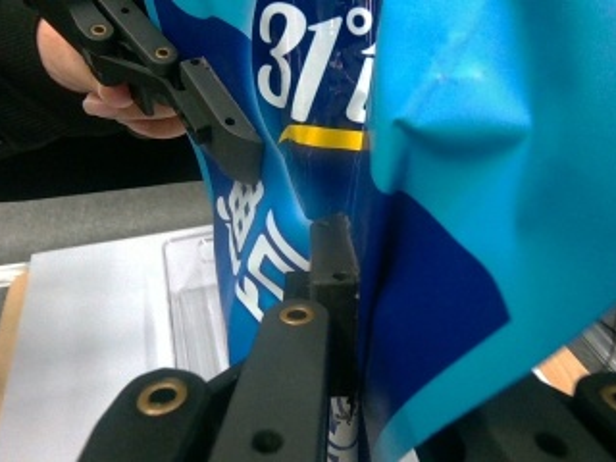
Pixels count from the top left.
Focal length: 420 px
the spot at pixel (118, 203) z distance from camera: 58.7 inches
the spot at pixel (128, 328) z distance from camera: 17.3 inches
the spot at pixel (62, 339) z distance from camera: 16.8 inches
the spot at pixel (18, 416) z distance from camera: 14.5 inches
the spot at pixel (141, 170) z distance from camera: 50.5 inches
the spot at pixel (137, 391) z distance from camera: 2.4 inches
